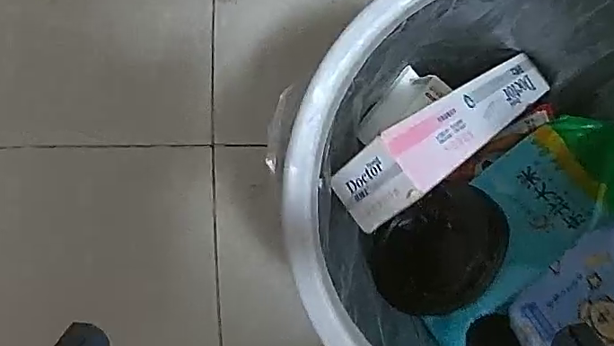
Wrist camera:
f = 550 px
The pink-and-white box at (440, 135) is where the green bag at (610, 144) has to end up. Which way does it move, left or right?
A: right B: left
B
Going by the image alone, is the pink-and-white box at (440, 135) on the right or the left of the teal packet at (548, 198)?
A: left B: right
A
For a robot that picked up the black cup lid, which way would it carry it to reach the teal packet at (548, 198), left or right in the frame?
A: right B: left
A
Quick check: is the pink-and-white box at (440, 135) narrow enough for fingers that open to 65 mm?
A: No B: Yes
B
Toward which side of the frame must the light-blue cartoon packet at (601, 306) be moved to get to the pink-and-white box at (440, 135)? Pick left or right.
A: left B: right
A
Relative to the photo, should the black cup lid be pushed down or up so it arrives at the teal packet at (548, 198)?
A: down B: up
B
